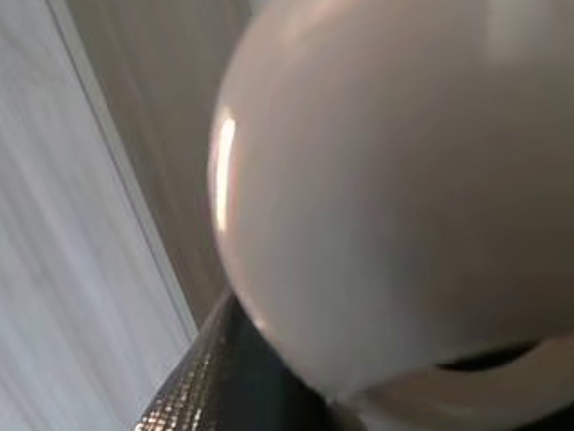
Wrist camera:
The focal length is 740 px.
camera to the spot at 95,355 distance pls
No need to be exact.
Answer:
891 mm.
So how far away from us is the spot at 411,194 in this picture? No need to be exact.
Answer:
58 mm.
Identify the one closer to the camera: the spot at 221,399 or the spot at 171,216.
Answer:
The spot at 221,399.
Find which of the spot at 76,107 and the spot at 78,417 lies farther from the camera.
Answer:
The spot at 78,417.
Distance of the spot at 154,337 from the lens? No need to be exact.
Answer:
849 mm.
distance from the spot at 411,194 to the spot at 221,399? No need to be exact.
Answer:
25 mm.
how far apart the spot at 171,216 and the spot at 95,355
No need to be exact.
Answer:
231 mm.
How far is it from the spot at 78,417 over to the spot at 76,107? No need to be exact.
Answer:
476 mm.
